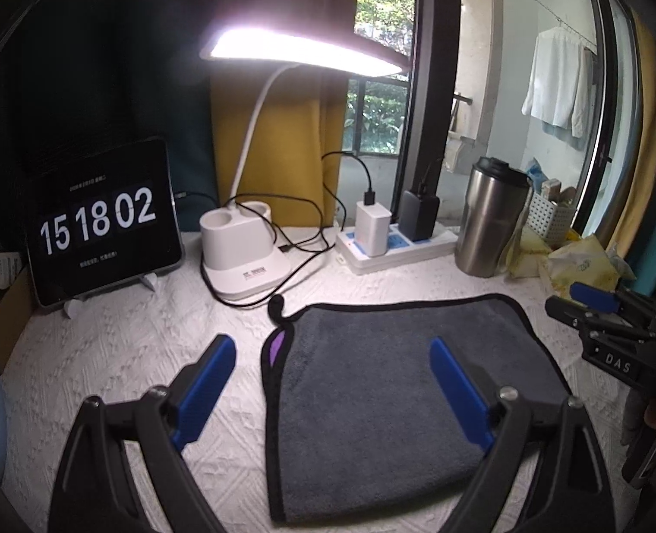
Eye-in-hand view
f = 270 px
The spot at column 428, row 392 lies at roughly twenty centimetres from the camera.
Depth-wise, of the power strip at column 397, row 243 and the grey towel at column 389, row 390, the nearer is the grey towel.
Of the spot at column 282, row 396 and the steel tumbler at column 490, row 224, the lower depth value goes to the spot at column 282, row 396.
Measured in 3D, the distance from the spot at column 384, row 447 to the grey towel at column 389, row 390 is five centimetres.
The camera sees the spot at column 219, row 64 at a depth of twenty-one centimetres.
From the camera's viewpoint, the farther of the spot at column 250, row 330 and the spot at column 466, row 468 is the spot at column 250, row 330.
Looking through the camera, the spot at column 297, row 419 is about seventeen centimetres away.
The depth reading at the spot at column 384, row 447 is fifteen centimetres.
